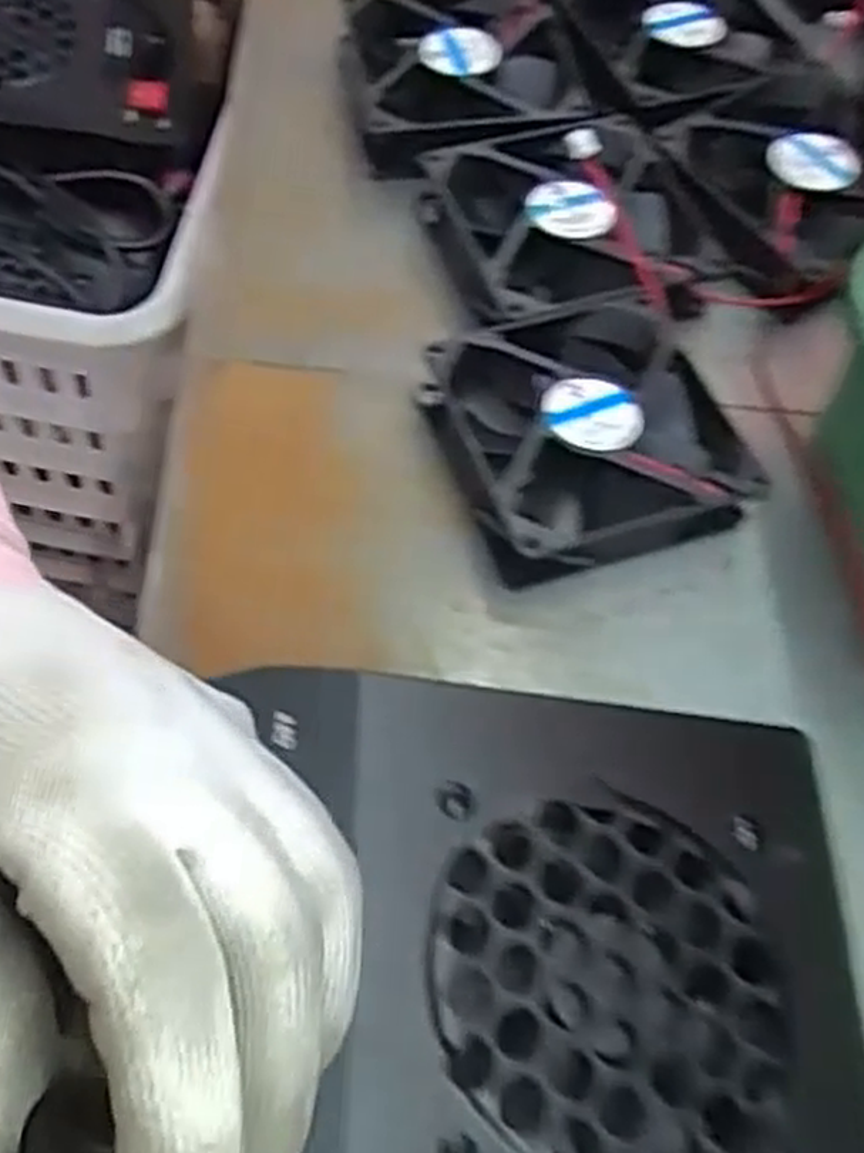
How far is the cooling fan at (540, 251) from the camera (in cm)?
42.6
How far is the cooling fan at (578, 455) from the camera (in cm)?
37.7
